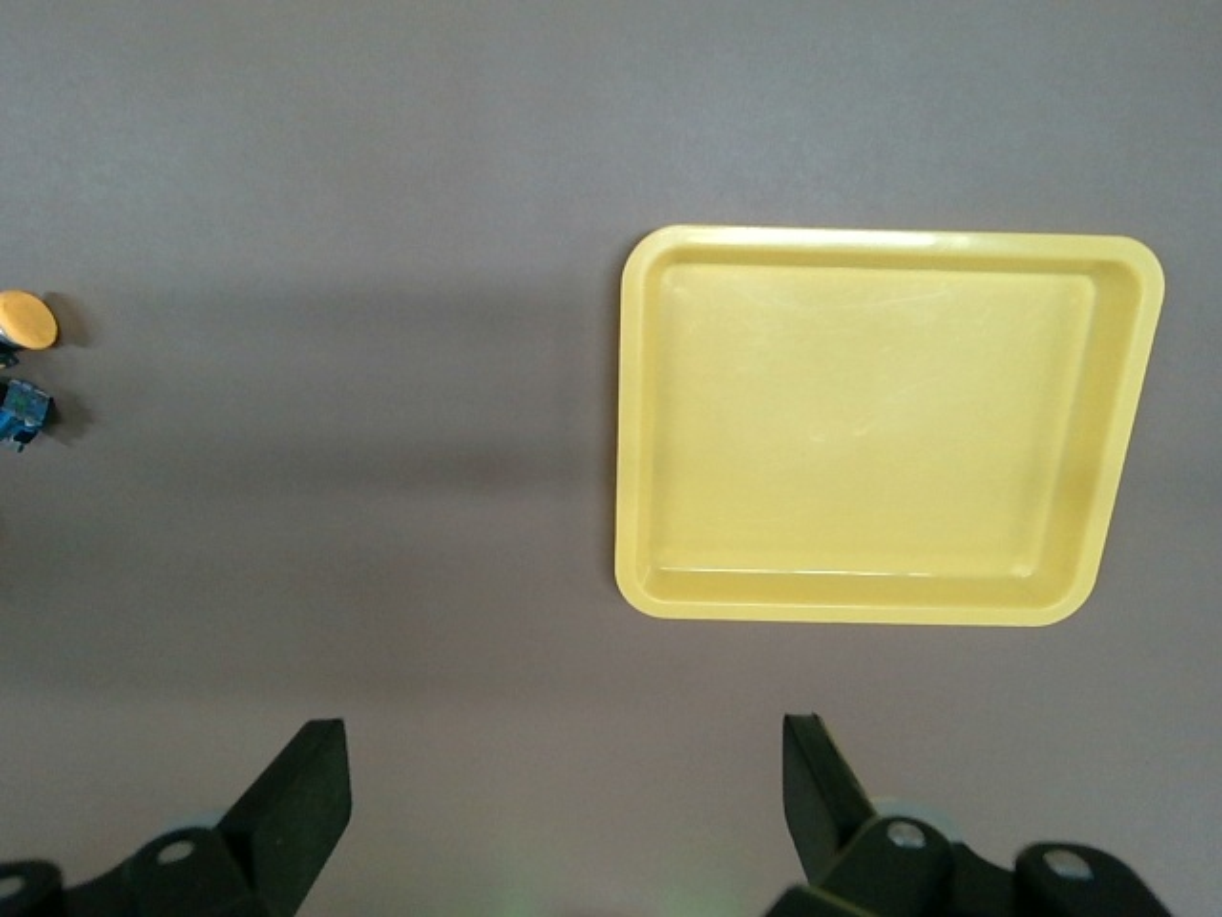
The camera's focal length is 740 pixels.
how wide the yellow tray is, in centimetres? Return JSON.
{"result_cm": 33.2}

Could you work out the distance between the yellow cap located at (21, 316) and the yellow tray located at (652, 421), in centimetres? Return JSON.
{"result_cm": 40.6}

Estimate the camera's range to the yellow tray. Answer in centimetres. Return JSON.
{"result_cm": 49.7}

